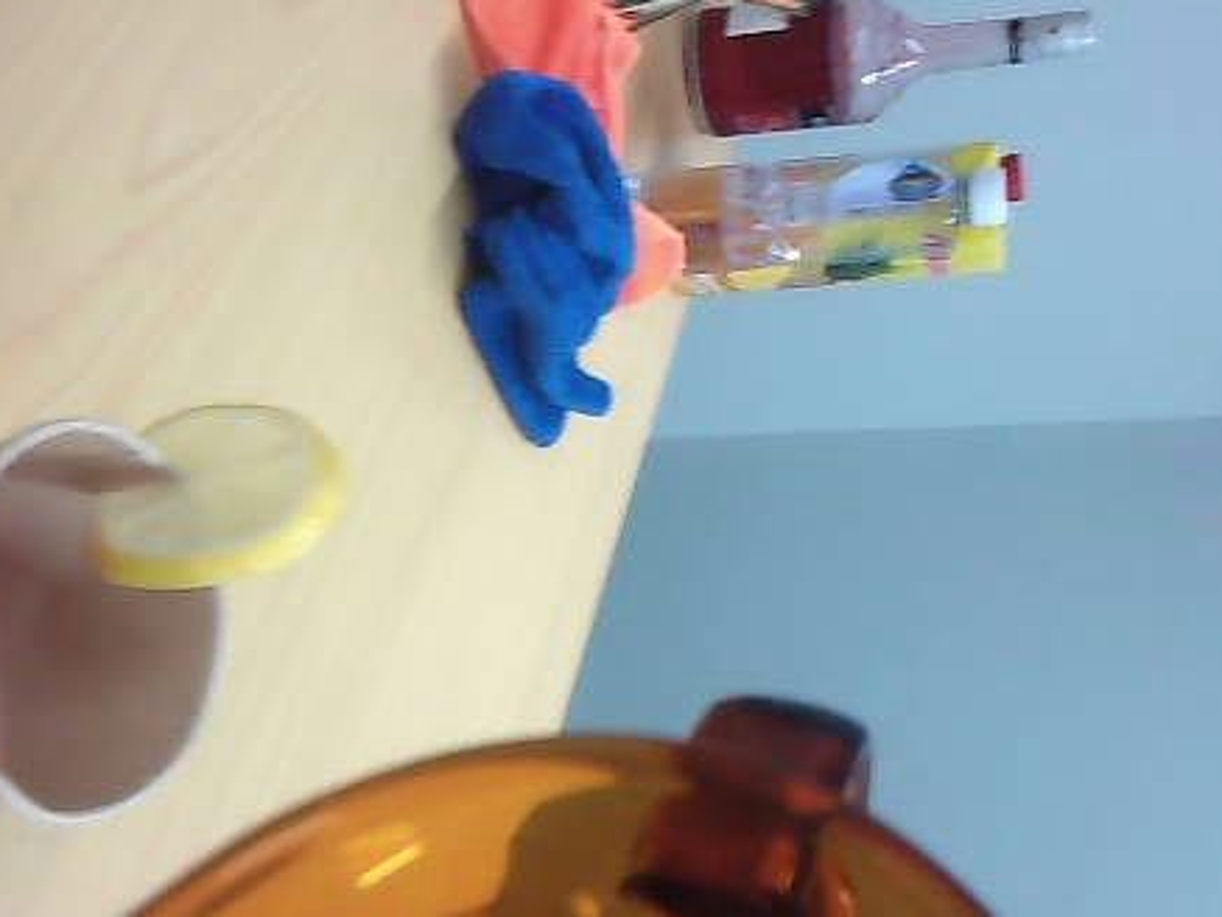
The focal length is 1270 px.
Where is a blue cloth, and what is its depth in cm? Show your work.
Position in the image: (549, 241)
Opposite edges: (541, 75), (553, 441)
Span in the image = √((553 − 541)² + (441 − 75)²) = 366 px
True span ≈ 17.4 cm
Distance = focal length × true span / span in the image = 1270 × 17.4 / 366 = 60.4 cm
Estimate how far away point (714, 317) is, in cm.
232.0
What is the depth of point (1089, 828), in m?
1.855
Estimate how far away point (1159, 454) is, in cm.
232.1
